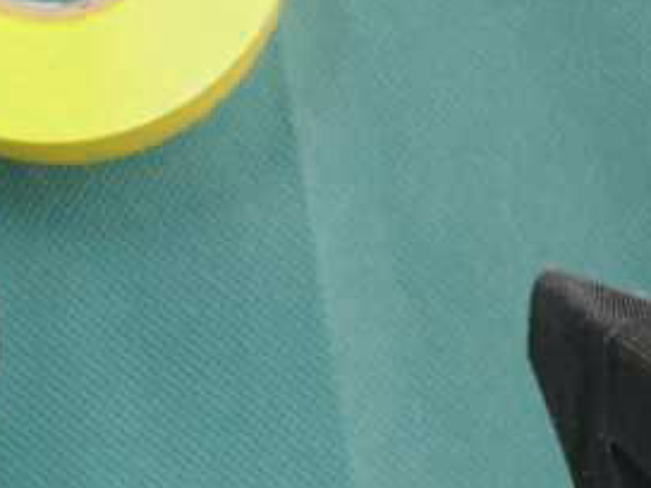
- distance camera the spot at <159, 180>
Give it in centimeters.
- 24.2 cm
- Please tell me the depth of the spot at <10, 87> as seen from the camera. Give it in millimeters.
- 224 mm
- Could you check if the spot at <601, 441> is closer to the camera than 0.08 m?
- no
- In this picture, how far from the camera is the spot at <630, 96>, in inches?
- 9.8 in
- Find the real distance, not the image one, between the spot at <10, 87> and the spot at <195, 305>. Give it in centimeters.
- 4.5 cm
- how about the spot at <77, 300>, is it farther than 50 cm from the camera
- no
